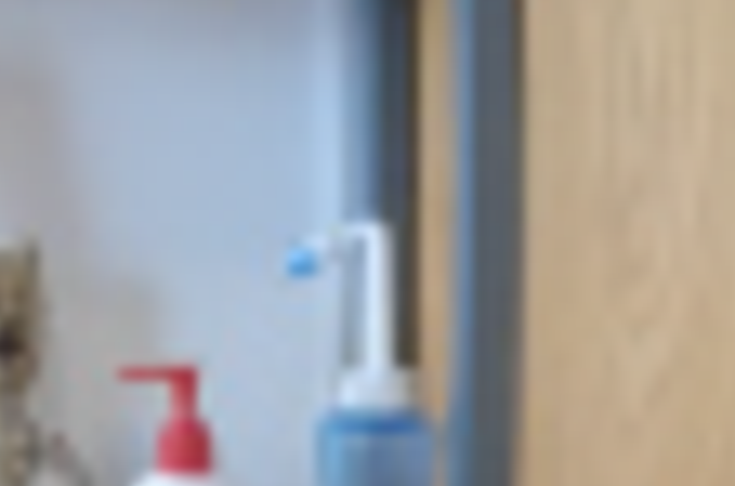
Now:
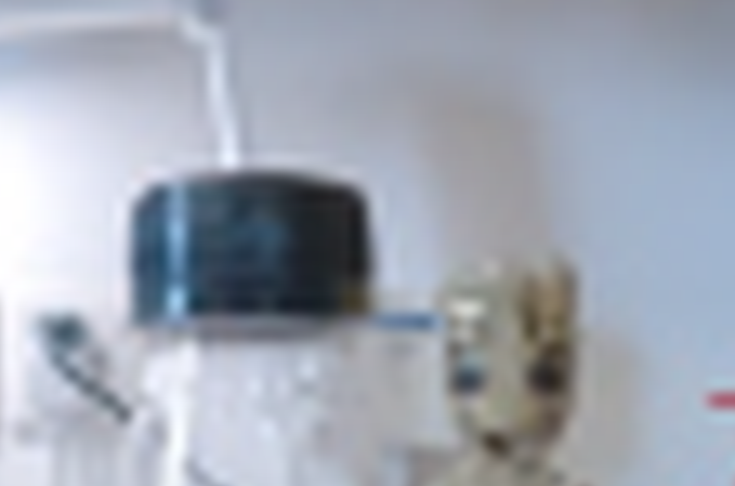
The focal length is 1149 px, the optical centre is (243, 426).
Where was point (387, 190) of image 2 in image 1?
out of view
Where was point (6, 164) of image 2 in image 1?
out of view
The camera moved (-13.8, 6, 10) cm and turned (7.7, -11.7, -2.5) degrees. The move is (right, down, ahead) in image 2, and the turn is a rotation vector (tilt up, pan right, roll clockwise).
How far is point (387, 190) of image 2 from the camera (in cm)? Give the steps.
Same point in image 1: out of view, so can't triangulate
Depth ~ 67.3 cm
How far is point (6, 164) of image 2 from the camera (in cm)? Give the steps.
Same point in image 1: out of view, so can't triangulate
Depth ~ 67.3 cm
